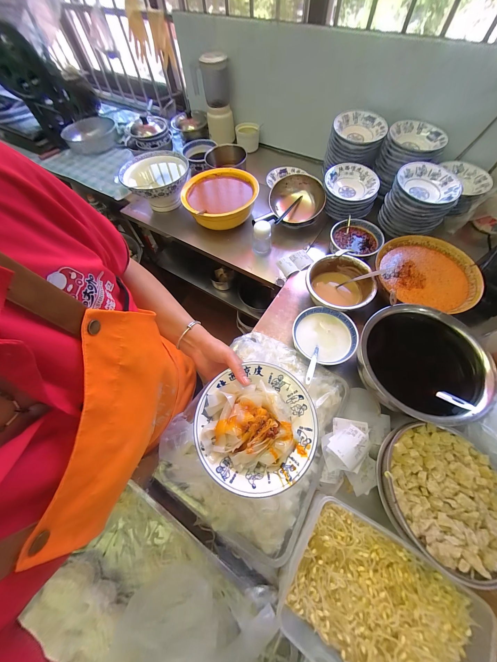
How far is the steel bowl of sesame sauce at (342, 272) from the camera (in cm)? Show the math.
Endpoints: (305, 283), (377, 283)
Actual span ≈ 23.8 cm
Span in pixels = 377 - 305 = 72 px
Focal length ≈ 220 px
Depth = focal length * actual span / span in pixels = 220 * 23.8 / 72 = 72.7 cm
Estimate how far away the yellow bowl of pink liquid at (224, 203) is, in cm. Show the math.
Endpoints: (180, 192), (259, 192)
Actual span ≈ 33.8 cm
Span in pixels = 259 - 180 = 79 px
Depth = focal length * actual span / span in pixels = 220 * 33.8 / 79 = 94.1 cm
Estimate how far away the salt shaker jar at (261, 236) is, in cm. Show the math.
Endpoints: (262, 220), (262, 256)
Actual span ≈ 14.0 cm
Span in pixels = 256 - 220 = 36 px
Depth = focal length * actual span / span in pixels = 220 * 14.0 / 36 = 85.6 cm
